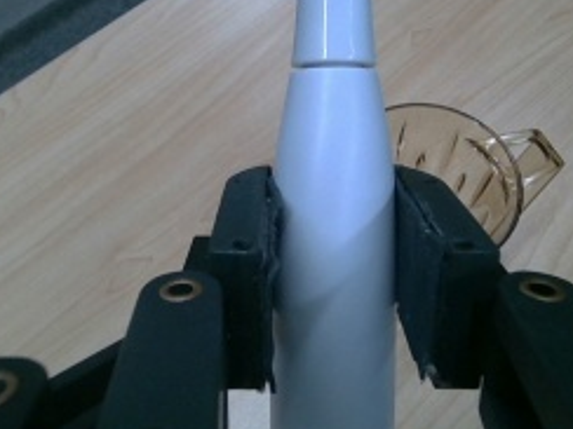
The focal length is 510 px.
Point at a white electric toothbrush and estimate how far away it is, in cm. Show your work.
Location: (332, 399)
Opposite edges: (278, 180), (393, 180)
Size in the image = 393 − 278 = 115 px
Actual size ≈ 2.1 cm
Depth = focal length × actual size ÷ size in the image = 510 × 2.1 ÷ 115 = 9.3 cm
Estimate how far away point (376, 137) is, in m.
0.093
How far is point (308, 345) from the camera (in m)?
0.092
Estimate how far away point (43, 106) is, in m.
0.372
